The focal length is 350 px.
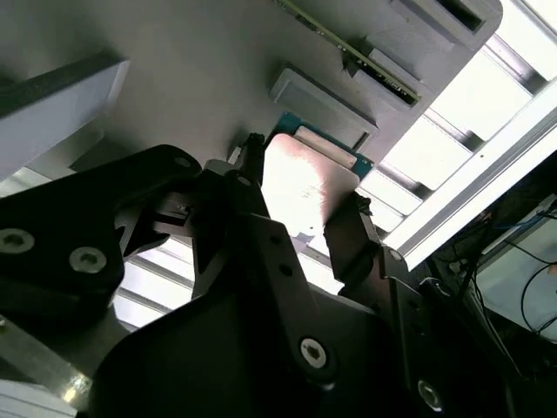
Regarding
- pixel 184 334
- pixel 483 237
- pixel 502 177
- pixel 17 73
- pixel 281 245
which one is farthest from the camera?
pixel 483 237

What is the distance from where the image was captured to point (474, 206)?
0.719 ft

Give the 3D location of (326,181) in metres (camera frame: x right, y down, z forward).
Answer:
(0.021, -0.011, 0.144)

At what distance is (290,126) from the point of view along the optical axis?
0.134 metres

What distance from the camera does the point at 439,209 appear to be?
22.3cm

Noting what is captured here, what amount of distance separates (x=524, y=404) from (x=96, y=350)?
8.9 centimetres

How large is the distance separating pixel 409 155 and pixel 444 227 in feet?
0.204

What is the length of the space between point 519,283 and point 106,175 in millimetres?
1455

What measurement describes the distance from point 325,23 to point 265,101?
0.152ft

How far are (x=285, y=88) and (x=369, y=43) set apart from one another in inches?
1.78

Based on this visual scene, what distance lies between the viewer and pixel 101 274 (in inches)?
2.50

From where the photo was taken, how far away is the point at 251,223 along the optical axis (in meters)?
0.088

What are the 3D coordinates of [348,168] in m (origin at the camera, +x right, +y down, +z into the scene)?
(0.029, -0.016, 0.143)

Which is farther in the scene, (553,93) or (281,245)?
(553,93)

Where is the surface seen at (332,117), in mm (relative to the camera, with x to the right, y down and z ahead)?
(28, -45, 172)

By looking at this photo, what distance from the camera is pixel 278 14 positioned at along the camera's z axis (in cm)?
15.8

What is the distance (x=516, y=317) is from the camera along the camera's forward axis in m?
1.308

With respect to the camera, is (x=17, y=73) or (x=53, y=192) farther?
(x=17, y=73)

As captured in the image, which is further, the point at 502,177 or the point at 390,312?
the point at 502,177

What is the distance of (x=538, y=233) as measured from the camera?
42.29 inches

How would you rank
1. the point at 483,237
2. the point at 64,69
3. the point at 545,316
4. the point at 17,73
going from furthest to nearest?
the point at 545,316 > the point at 483,237 > the point at 17,73 > the point at 64,69

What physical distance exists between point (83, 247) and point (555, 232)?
1.354 meters

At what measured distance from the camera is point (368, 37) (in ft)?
0.530
